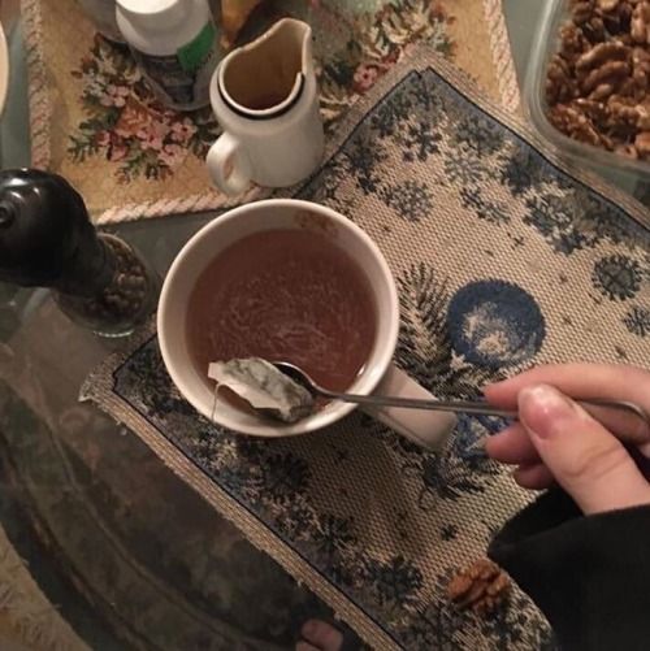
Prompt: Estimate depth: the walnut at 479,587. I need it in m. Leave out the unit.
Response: 0.744

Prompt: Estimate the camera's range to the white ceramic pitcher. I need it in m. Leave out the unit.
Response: 0.735

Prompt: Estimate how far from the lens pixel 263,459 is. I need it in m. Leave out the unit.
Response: 0.768

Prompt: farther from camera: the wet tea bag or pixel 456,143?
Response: pixel 456,143

